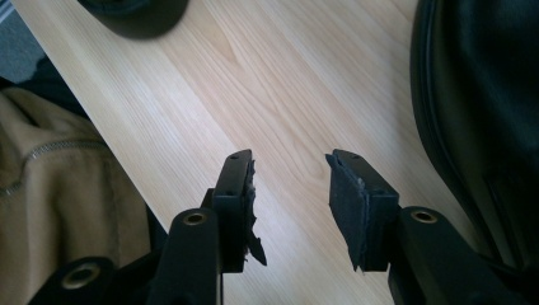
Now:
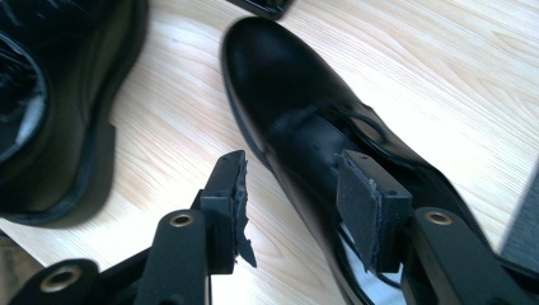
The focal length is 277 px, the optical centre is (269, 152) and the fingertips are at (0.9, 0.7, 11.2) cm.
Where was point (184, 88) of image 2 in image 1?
[344, 22]
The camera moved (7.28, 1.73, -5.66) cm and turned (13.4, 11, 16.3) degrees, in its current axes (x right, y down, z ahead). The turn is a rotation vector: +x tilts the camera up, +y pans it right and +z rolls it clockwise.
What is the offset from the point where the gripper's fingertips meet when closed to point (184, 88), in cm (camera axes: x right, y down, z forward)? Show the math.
Same point in image 1: (344, 22)
Lens distortion: small
Corrected for the turn = (344, 22) rotated by (-13.4, -11, -16.3) degrees = (259, 89)
Disparity in x = 259 - 184 = 75 px
Pixels from centre = 259 - 269 = -10 px
Depth = (focal length * move right - pixels from centre * move ahead) / disparity = (277 * 7.28 - (-10) * (-5.66)) / 75 = (2016.56 - 56.6) / 75 = 1959.96 / 75 = 26.1 cm
Right of the camera = (x - centre x) * depth / focal length = (184 - 269) * 26.1 / 277 = -8.0 cm
Down from the camera = (y - centre y) * depth / focal length = (88 - 152) * 26.1 / 277 = -6.0 cm
Offset = (right, down, depth) - fingertips = (-8.0, -6.0, 26.1) - (0.9, 0.7, 11.2) = (-8.9, -6.7, 14.9) cm
Between the fingers? no
